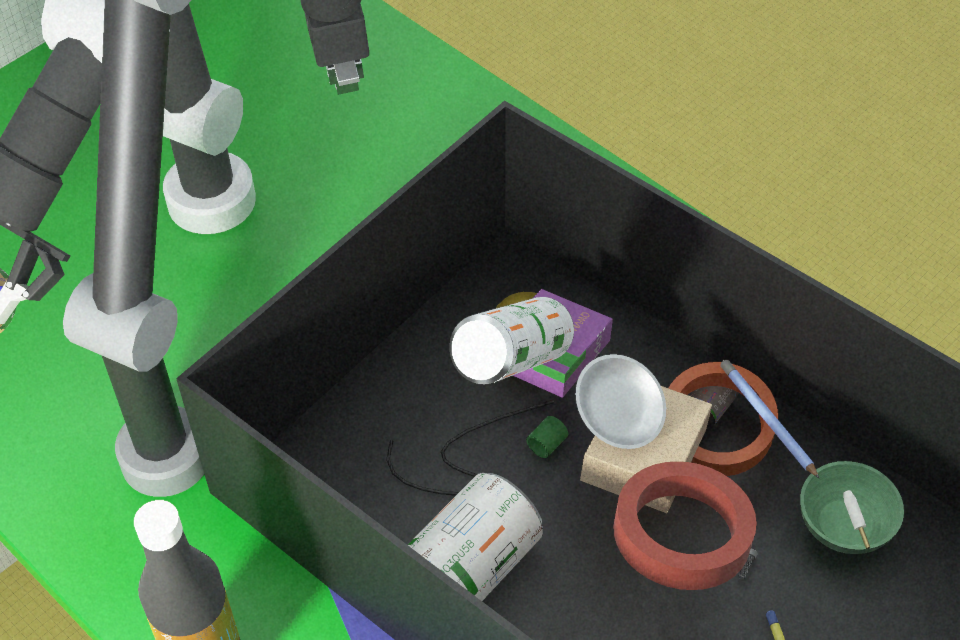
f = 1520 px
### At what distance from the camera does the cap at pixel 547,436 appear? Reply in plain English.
Roughly 1.32 m.

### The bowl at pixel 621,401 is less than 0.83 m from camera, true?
no

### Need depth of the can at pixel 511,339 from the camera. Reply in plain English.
1.13 m or so.

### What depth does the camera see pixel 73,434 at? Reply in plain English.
Roughly 1.36 m from the viewpoint.

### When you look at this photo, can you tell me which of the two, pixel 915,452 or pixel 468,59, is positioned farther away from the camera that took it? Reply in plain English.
I think pixel 468,59.

